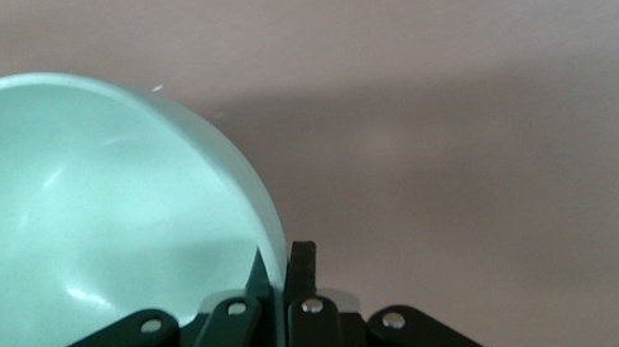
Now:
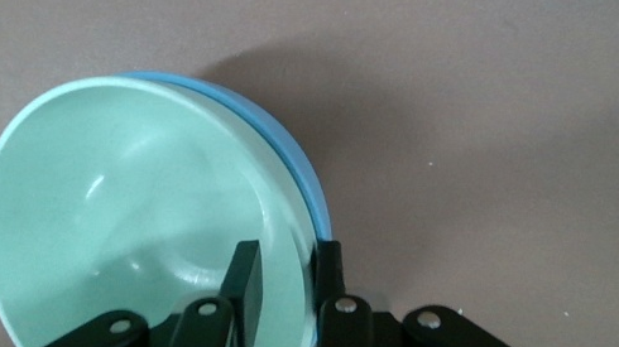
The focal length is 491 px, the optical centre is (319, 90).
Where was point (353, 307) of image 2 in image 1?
on the gripper
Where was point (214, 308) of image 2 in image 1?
on the gripper
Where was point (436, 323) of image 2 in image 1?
on the gripper
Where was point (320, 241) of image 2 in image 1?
on the gripper
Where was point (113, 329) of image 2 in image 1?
on the gripper
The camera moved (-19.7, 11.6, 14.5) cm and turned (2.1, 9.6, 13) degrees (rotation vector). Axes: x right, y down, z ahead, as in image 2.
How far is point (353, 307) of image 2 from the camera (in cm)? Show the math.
Same point in image 1: it moves with the camera, so can't triangulate
Depth by eye ~ 11.6 cm
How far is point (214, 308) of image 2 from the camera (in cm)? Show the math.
Same point in image 1: it moves with the camera, so can't triangulate
Depth by eye ~ 11.7 cm
